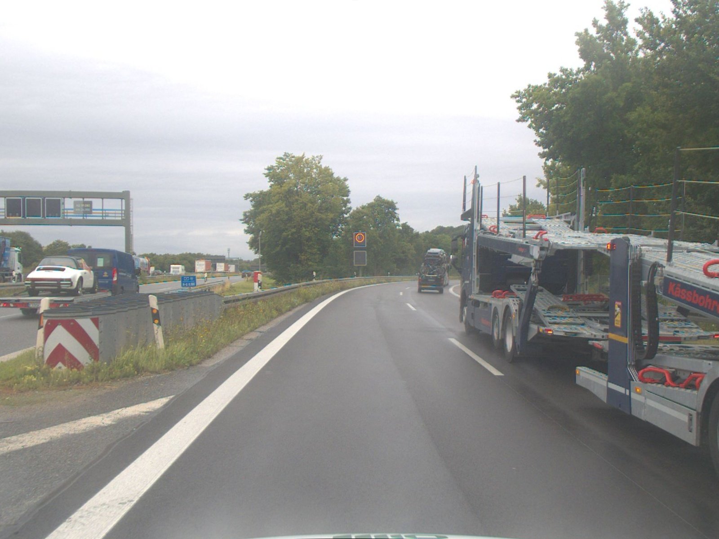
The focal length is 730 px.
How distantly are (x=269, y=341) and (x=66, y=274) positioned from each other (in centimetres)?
1030

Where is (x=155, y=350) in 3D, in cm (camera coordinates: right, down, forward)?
(-306, 115, 1087)

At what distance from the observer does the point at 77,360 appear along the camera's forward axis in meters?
9.66

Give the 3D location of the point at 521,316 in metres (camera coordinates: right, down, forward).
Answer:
(2.65, 0.74, 11.91)

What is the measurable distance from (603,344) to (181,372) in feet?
20.3

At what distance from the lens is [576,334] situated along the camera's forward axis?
9.50m

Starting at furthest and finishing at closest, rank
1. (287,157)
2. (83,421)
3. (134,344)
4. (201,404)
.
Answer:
(287,157) > (134,344) > (201,404) > (83,421)

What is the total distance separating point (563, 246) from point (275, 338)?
7873mm

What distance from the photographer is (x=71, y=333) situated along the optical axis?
9.64 meters

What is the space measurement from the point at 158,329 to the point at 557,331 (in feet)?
20.1

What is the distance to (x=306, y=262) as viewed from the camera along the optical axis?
5219 centimetres

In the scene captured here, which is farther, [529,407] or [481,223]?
[481,223]

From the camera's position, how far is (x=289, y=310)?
983 inches

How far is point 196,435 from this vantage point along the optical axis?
6.62 m

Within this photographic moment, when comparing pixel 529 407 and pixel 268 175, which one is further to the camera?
pixel 268 175

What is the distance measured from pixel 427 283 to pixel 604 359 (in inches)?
1648

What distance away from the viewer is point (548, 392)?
32.3 feet

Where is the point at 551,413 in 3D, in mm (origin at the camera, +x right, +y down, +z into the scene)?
(2117, 1522, 8057)

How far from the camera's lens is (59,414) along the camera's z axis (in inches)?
307

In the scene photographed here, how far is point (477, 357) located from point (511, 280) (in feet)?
11.9

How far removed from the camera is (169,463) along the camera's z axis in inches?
223

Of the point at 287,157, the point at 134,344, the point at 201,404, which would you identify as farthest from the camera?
the point at 287,157
